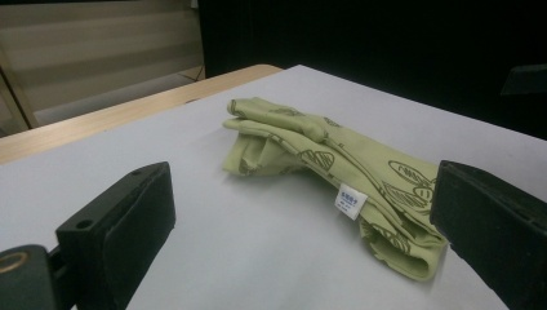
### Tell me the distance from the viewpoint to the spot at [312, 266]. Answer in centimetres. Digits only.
20.8

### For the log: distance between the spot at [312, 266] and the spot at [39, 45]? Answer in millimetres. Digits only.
1411

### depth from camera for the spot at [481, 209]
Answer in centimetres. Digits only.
7.0

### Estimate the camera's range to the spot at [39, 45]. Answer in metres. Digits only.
1.104

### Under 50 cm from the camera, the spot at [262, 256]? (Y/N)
Y

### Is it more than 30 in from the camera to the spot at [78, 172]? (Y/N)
N

